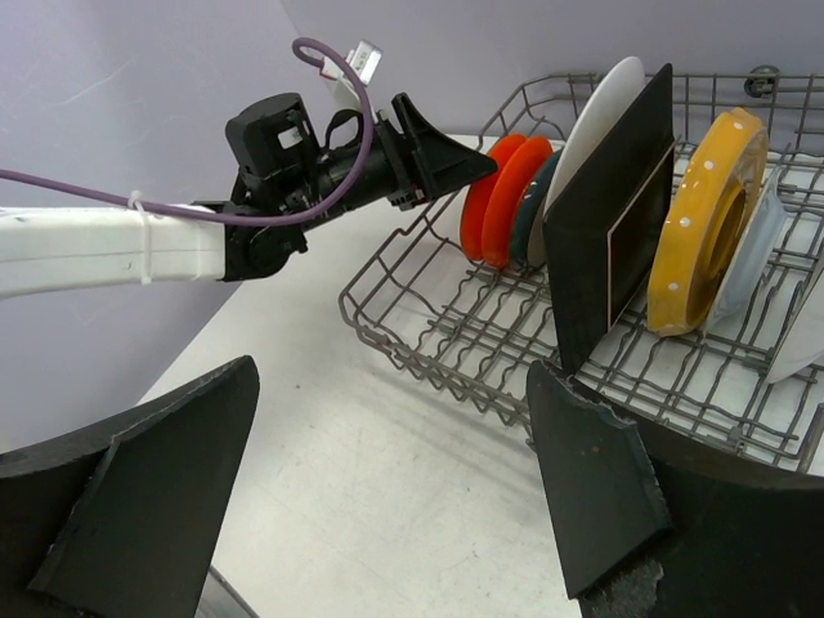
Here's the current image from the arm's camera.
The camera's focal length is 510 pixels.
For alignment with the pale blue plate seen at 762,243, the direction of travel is right.
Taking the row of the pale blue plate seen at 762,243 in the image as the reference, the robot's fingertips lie below it.
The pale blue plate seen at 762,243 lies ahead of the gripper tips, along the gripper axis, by 200 mm.
